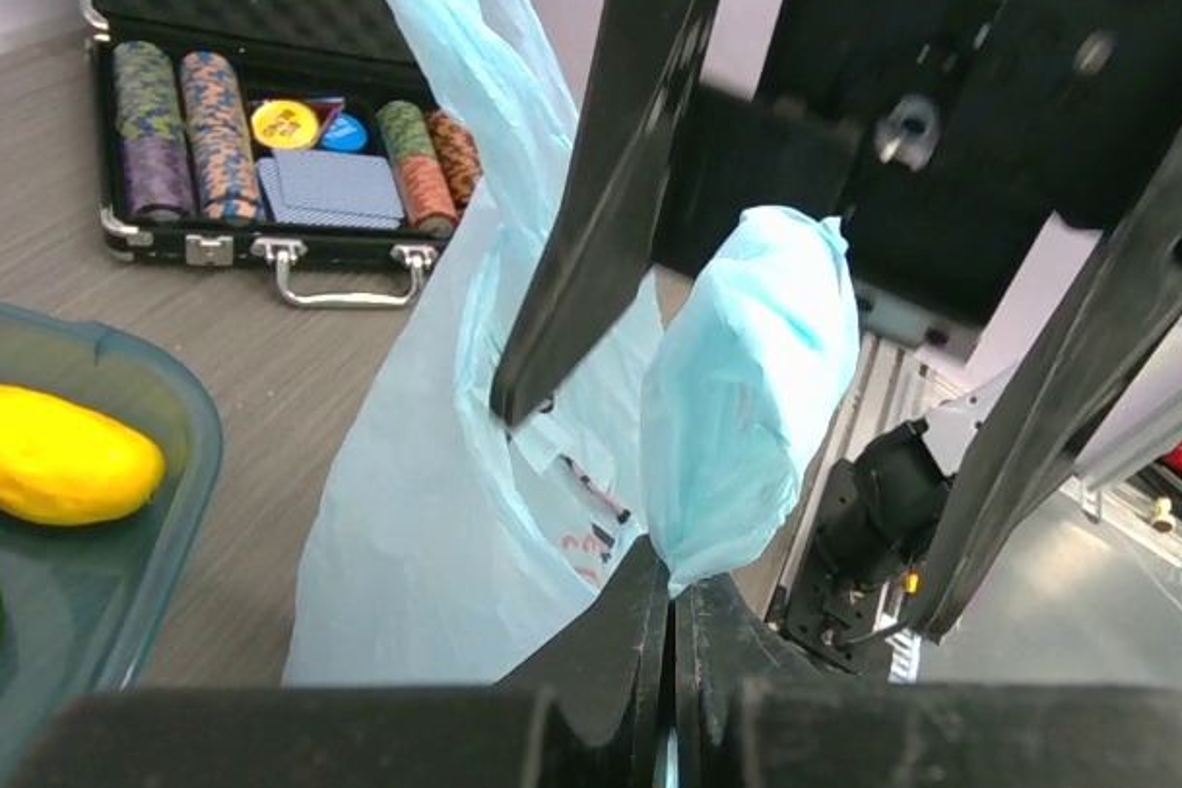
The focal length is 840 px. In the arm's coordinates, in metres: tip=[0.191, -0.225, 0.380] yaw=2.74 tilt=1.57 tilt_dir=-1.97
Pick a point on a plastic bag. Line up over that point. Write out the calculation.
Plastic bag: at (748, 377)
Where the gripper would land: (665, 550)
Offset right in the picture ≈ -0.010 m, after correcting for the viewing angle (in raw pixels, the point is right of the landing spot)
Offset up in the picture ≈ -0.007 m, after correcting for the viewing angle (in raw pixels, the point is above the landing spot)
Picture right, in the arm's axes = (cos(yaw), sin(yaw)) = (cos(2.74), sin(2.74)) = (-0.920, 0.391)
Picture up, in the arm's axes = (-sin(yaw), cos(yaw)) = (-0.391, -0.920)
Move = offset right * picture right + offset up * picture up = -0.010 * (-0.920, 0.391) + (-0.007) * (-0.391, -0.920) = (0.012, 0.003) m
Target = tip + move = (0.191, -0.225) + (0.012, 0.003) = (0.203, -0.222) m
Length of the move = sqrt(0.012^2 + 0.003^2) = 0.012 m
Lined up before moving (within 0.02 m)? 0.012 < 0.02, so yes
